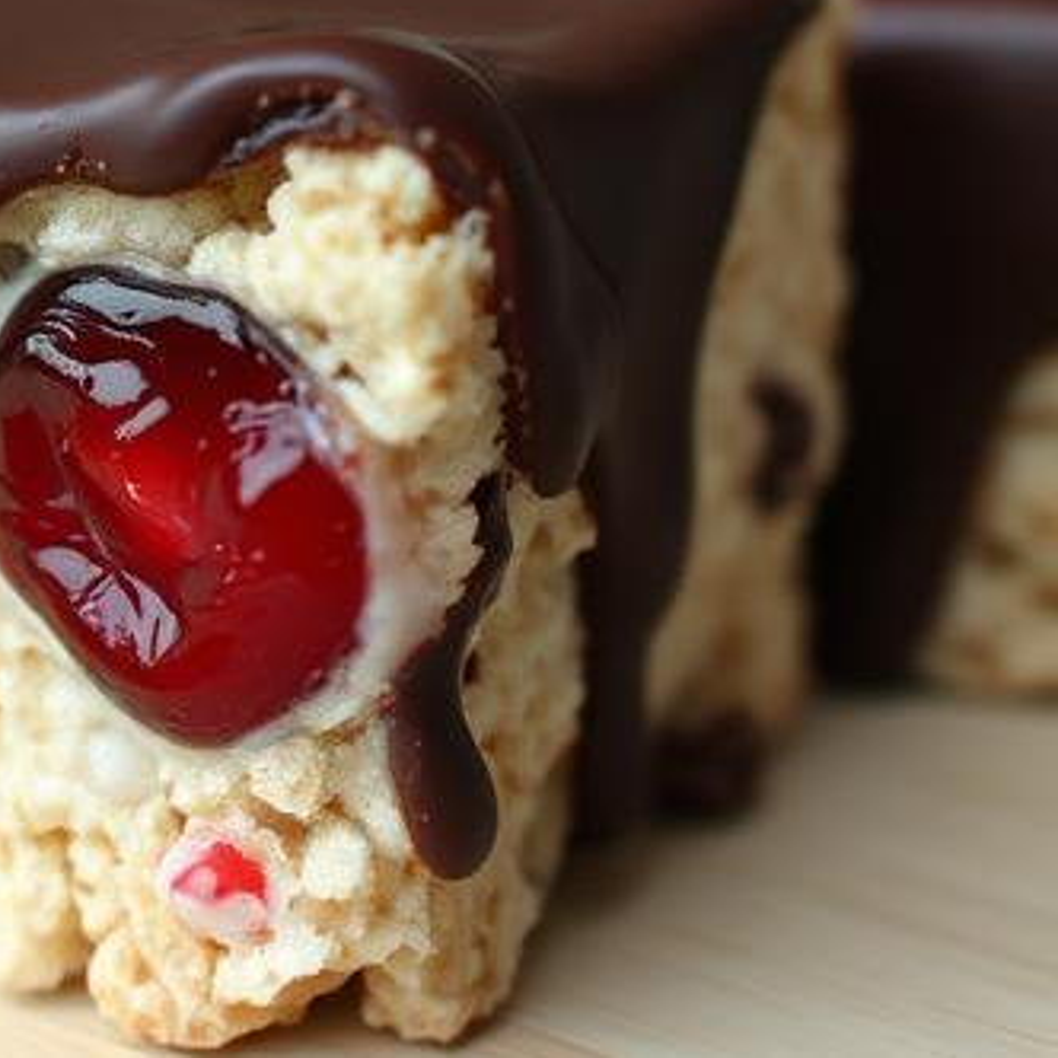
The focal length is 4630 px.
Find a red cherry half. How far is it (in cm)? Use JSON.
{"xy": [167, 498], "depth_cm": 18.8}
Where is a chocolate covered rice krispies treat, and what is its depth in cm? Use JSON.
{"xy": [138, 425], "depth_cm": 18.8}
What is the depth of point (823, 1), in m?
0.215
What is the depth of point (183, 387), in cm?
18.8
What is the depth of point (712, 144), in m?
0.203
